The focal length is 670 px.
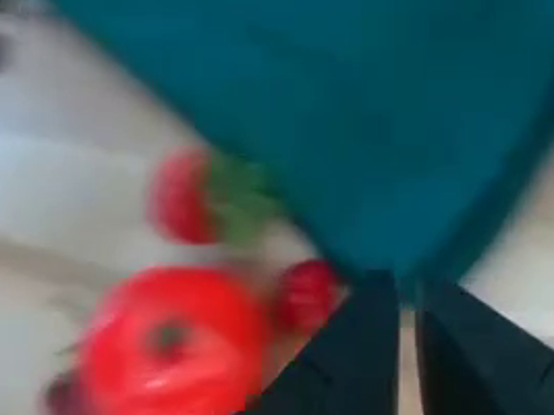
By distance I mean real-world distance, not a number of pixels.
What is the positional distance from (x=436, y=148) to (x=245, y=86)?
2.65 inches

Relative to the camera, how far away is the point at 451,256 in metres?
0.193

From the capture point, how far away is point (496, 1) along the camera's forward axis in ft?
0.591

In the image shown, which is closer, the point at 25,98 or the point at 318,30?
the point at 318,30

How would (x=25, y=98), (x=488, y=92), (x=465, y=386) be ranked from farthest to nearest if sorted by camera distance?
(x=25, y=98), (x=488, y=92), (x=465, y=386)

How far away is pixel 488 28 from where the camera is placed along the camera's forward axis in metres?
0.183

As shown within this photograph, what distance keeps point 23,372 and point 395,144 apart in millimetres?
191

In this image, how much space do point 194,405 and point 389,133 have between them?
0.318 ft

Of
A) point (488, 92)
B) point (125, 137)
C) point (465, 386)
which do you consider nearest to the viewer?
point (465, 386)

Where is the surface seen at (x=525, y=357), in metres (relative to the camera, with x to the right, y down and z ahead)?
(0.027, 0.017, 0.072)

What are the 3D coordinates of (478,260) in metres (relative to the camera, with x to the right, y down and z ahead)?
(0.061, 0.016, 0.199)

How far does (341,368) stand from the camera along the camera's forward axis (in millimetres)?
72

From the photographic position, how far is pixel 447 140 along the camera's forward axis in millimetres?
190

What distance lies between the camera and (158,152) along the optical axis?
255 millimetres

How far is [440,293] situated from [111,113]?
196mm

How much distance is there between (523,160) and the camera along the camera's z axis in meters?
0.184

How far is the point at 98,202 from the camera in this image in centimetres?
27.0

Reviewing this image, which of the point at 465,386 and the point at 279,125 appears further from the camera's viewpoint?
the point at 279,125

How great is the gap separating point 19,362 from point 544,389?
0.271m

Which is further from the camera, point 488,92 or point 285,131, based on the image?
point 285,131

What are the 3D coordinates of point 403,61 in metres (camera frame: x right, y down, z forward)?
(0.038, -0.043, 0.197)

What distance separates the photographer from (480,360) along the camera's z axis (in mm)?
73

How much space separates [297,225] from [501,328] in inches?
5.54
